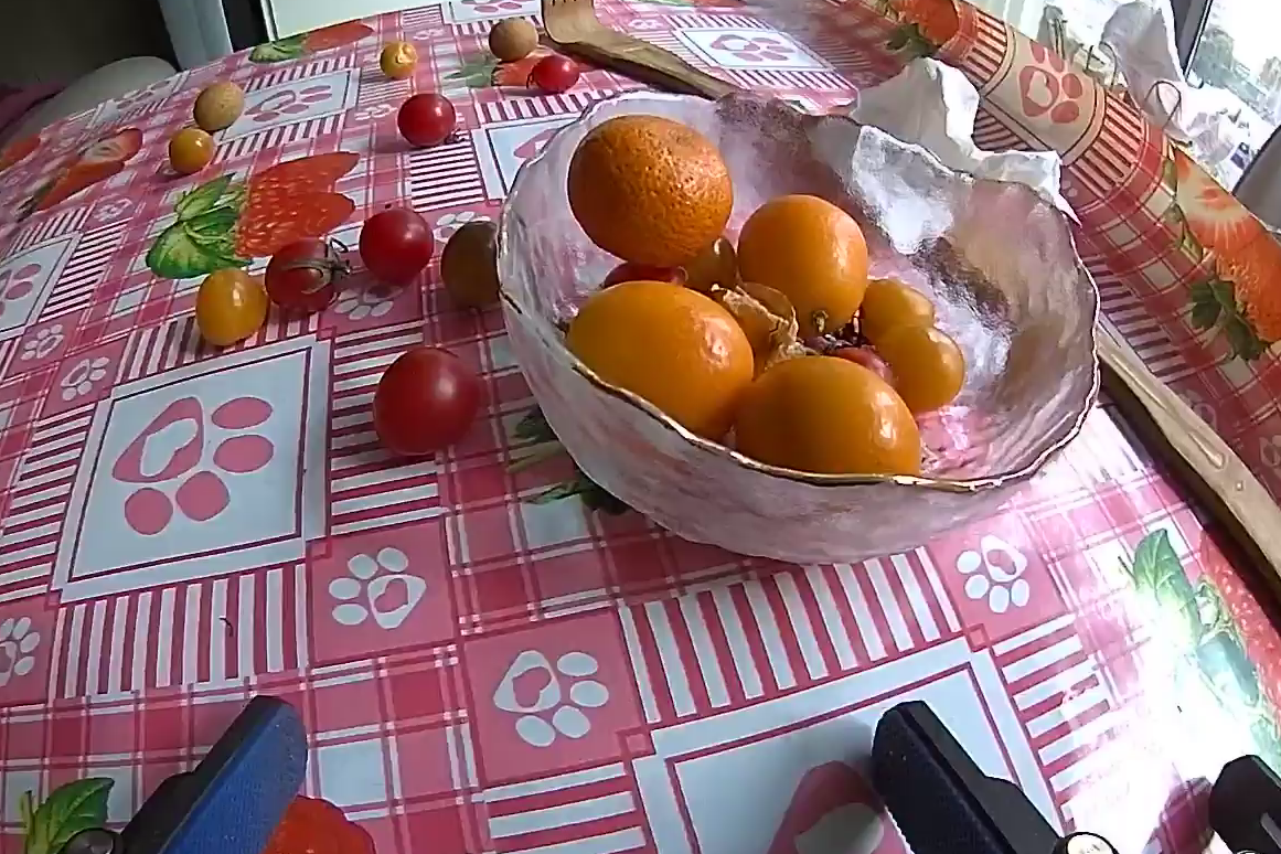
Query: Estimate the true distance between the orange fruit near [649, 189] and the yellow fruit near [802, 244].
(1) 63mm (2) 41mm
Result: (2)
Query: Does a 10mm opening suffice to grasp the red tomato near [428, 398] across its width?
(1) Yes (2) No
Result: (2)
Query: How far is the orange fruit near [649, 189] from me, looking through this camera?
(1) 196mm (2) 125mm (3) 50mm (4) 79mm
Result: (2)
